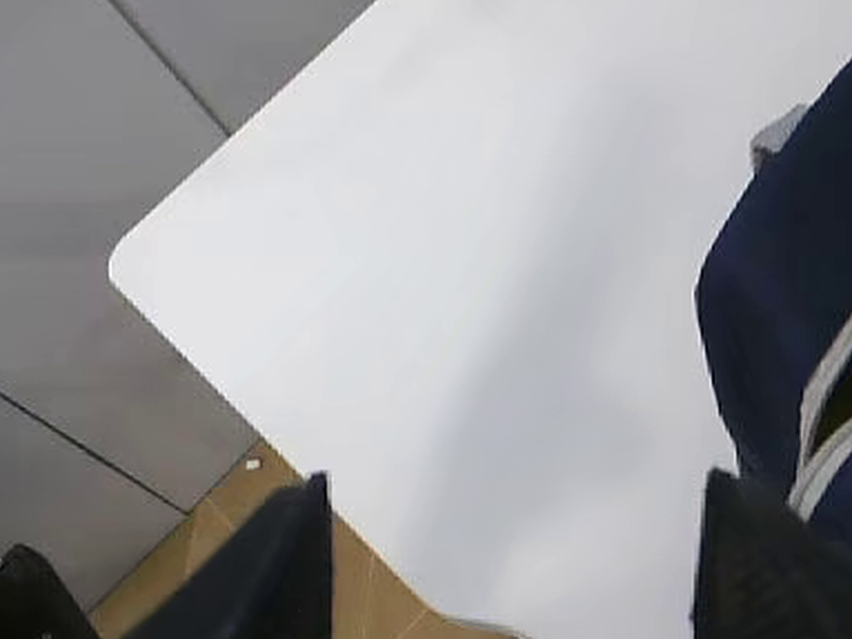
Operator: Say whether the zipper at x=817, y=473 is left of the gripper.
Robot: no
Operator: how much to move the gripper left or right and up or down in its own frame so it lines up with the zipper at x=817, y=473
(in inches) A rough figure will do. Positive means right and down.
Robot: [4, 4]
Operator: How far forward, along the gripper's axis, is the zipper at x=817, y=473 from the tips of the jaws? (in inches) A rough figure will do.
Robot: 7
